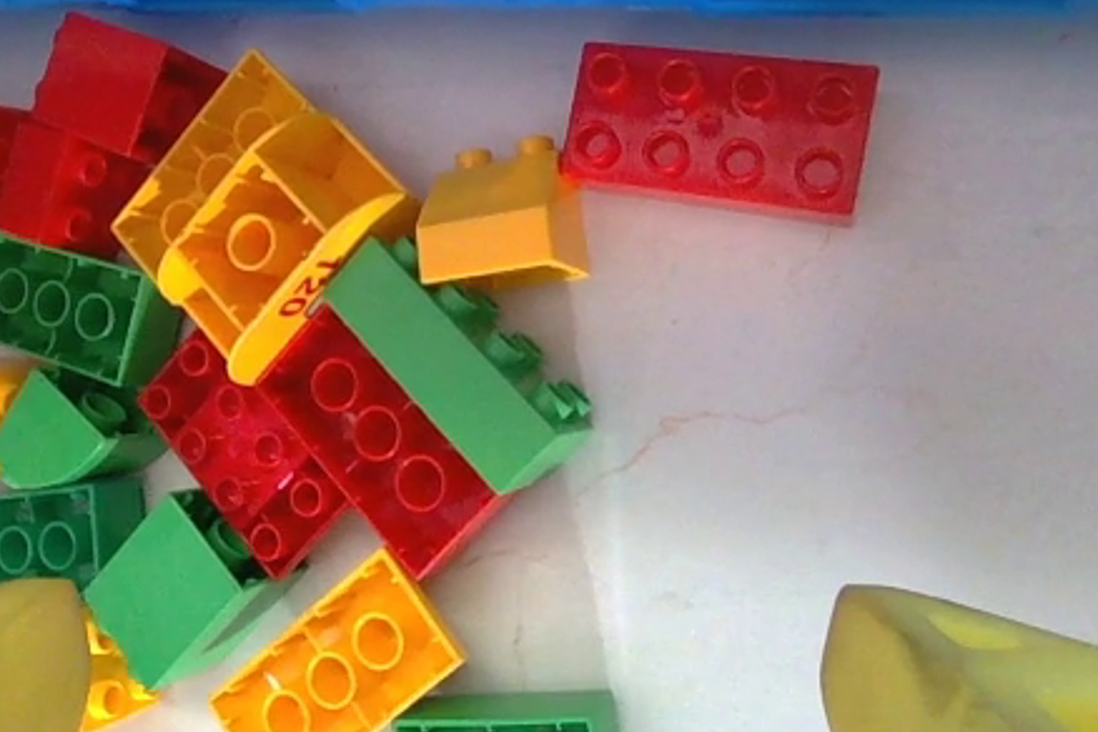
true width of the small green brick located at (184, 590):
0.038 m
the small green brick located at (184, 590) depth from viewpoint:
0.239 m
